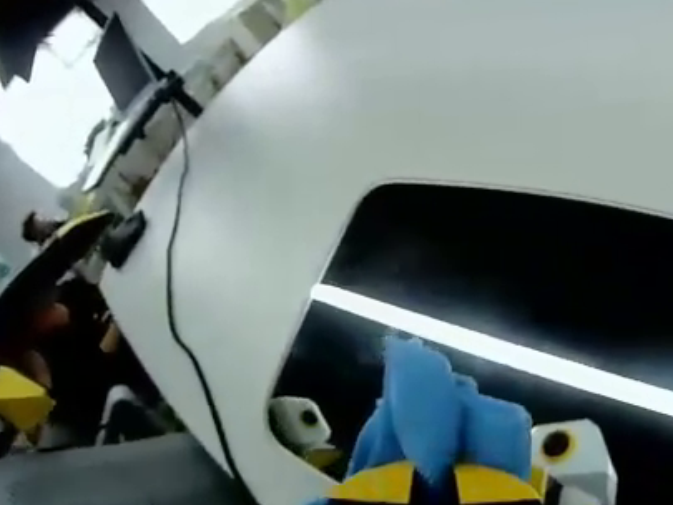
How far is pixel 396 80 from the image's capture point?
0.933ft

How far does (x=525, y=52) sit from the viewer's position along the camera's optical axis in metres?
0.22

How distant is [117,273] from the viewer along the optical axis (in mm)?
488

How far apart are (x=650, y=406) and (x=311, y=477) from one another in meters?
0.15

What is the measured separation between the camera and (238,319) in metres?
0.23

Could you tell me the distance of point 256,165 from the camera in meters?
0.34

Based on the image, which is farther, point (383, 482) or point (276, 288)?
point (276, 288)

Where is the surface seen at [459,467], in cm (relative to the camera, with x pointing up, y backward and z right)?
(-6.4, -8.5, 3.4)

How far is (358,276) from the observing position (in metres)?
0.18

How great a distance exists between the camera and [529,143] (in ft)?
0.56

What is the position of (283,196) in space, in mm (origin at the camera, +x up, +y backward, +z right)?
(44, -275, -43)

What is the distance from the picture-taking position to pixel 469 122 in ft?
0.68

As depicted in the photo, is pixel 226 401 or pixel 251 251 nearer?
pixel 226 401

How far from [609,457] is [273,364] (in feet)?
0.57

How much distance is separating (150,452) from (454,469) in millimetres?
204

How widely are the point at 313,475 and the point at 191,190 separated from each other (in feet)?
1.24

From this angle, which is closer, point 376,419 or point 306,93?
point 376,419

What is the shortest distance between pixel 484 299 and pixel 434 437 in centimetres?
6.8

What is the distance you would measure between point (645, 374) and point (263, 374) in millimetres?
193

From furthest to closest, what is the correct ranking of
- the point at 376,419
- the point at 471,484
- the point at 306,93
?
the point at 306,93 > the point at 376,419 > the point at 471,484

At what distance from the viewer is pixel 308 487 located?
14.4 cm

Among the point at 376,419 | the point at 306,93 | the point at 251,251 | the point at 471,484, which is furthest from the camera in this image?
the point at 306,93

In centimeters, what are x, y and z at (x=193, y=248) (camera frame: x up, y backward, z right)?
(0.8, -33.1, -14.4)
